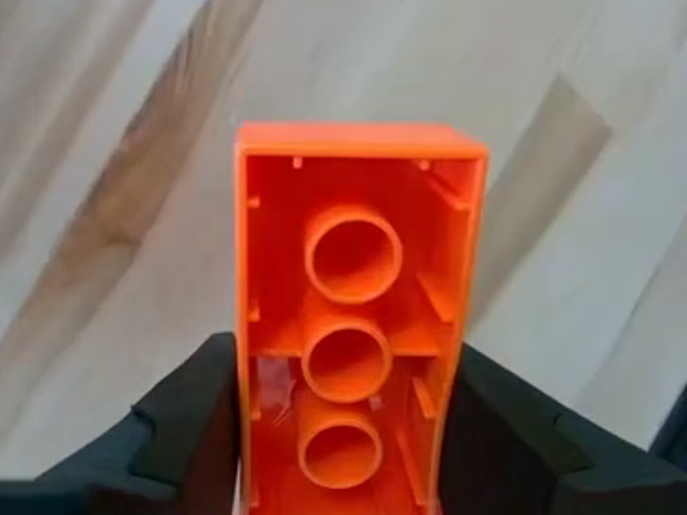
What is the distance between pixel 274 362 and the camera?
0.10m

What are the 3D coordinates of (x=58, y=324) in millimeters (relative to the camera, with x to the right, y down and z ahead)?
(-62, 15, 126)

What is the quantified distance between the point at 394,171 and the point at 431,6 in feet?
0.28

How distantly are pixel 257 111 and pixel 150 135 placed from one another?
25mm

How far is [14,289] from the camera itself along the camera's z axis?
120 mm

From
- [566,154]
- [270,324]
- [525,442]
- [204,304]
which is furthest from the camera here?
[566,154]

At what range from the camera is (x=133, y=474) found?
0.06 metres

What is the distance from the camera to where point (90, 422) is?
0.440ft

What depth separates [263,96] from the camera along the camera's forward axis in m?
0.14

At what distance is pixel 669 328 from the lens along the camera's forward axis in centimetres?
23.5

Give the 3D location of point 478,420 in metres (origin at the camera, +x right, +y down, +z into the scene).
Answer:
(0.017, 0.021, 0.080)

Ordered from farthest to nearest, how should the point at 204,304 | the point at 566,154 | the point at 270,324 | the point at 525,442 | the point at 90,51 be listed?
the point at 566,154
the point at 204,304
the point at 90,51
the point at 270,324
the point at 525,442

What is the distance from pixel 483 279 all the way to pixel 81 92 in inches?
4.80

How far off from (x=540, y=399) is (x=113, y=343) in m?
0.09

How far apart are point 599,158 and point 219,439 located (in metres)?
0.16

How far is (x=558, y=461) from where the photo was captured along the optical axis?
0.219 ft

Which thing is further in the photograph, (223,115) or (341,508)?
(223,115)

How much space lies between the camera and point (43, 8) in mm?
112

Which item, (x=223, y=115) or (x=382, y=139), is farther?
(x=223, y=115)

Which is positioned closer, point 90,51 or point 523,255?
point 90,51

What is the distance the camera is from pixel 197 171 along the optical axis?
134 mm

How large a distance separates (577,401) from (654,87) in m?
0.11

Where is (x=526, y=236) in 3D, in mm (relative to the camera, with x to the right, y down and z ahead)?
(55, -6, 190)
